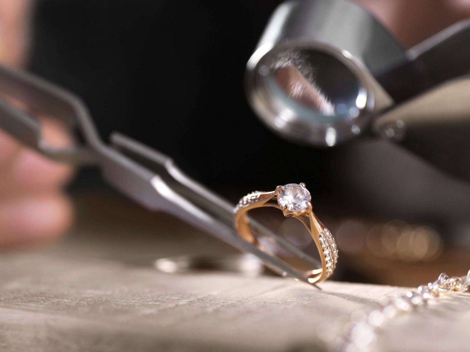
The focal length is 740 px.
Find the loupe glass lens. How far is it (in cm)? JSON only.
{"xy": [316, 84], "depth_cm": 14.6}
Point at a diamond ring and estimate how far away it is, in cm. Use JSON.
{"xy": [297, 209], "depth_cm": 12.1}
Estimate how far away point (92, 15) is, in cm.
20.9
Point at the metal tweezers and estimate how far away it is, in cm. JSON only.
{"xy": [112, 159], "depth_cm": 14.6}
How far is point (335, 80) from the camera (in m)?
0.14
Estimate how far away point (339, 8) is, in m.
0.14
